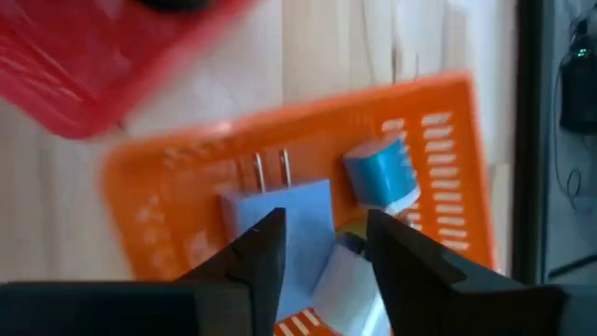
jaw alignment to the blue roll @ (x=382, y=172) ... Right by 0.03 metres, then up by 0.00 metres
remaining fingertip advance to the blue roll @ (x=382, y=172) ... 0.05 metres
